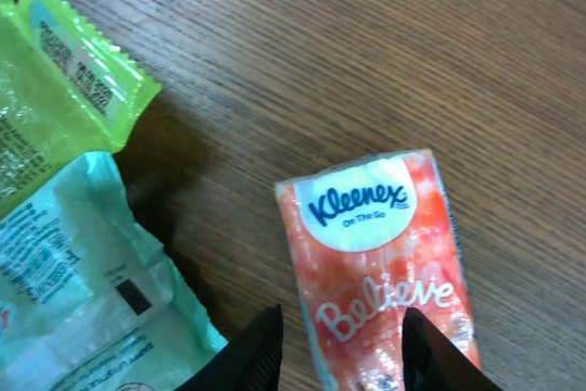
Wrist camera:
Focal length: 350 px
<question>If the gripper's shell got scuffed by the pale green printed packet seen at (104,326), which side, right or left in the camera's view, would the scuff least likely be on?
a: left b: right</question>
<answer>b</answer>
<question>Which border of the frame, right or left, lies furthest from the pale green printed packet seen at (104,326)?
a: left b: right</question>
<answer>b</answer>
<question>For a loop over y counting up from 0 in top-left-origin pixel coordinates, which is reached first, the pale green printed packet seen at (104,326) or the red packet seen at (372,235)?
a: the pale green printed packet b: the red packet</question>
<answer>b</answer>
